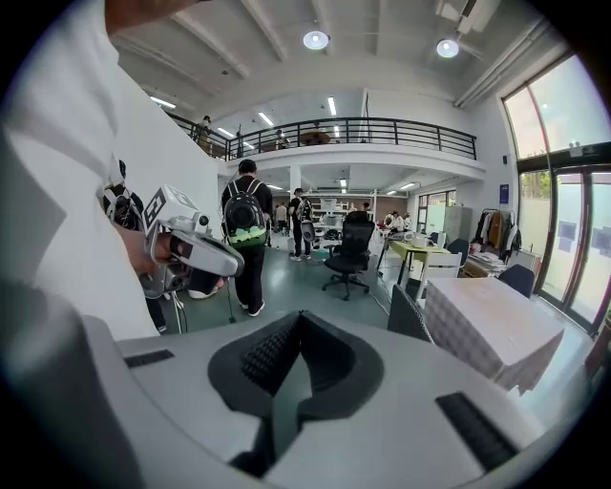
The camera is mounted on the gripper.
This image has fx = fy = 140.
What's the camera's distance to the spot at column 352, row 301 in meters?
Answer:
approx. 1.79 meters
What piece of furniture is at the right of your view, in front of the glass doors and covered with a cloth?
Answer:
A table.
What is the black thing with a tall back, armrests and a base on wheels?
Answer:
An office chair.
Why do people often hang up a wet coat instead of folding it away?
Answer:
Hanging it lets air move around it so it dries without getting musty.
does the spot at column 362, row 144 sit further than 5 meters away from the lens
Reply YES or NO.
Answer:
NO
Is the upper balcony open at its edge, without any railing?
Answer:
No, it has a railing.
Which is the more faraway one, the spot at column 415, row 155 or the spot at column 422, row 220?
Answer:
the spot at column 422, row 220
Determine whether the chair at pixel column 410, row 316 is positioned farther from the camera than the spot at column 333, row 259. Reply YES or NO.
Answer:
NO
